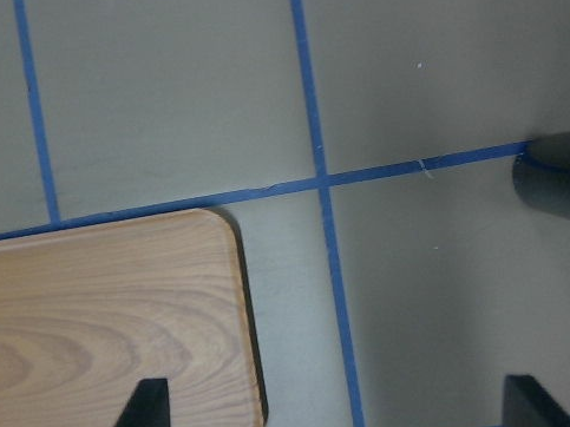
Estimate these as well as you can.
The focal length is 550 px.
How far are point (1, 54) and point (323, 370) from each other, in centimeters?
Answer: It's about 40.6 centimeters.
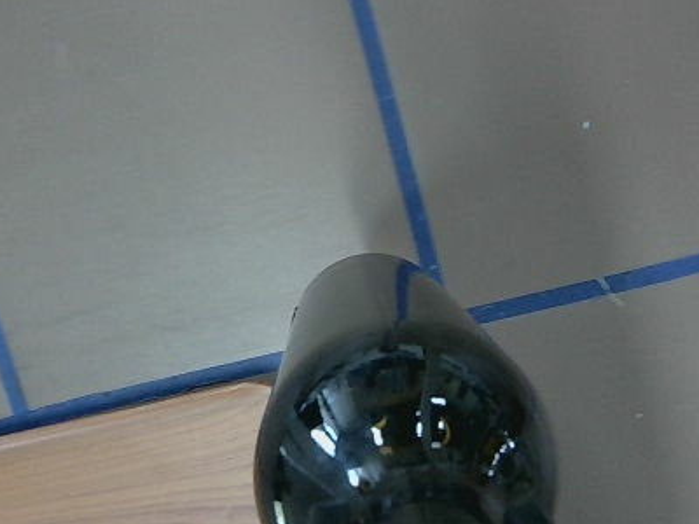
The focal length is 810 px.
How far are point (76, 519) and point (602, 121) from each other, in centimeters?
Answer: It's about 36.3 centimeters.
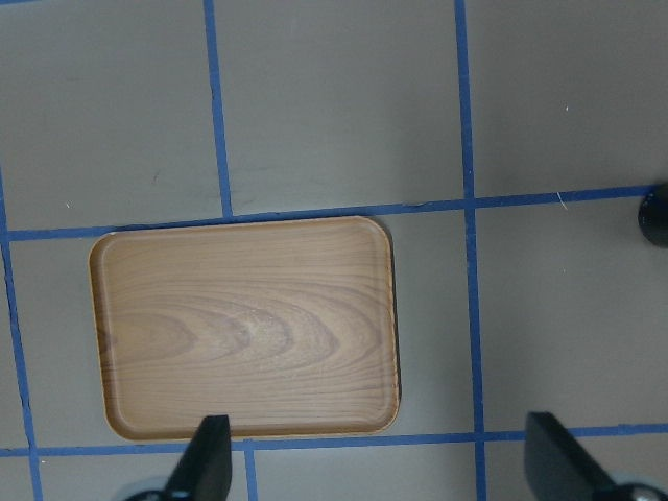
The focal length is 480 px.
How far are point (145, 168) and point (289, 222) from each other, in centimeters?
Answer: It's about 15.9 centimeters.
